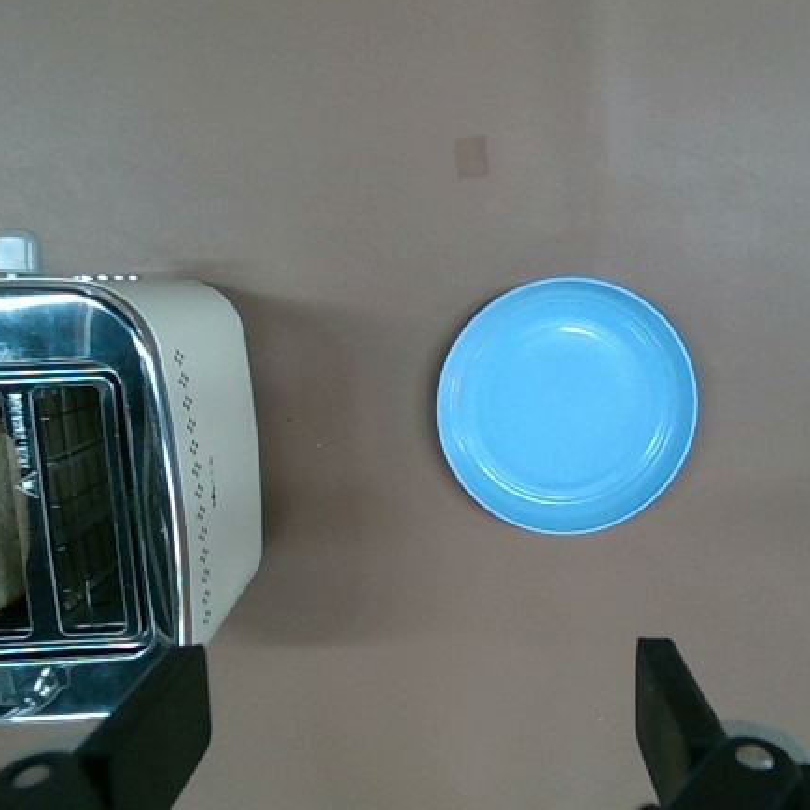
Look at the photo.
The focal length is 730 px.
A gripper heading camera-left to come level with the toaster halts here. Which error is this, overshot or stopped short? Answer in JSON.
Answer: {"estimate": "stopped short"}
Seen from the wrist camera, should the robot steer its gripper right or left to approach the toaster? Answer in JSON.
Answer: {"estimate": "left"}
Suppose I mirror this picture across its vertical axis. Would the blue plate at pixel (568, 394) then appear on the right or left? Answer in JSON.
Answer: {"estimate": "left"}
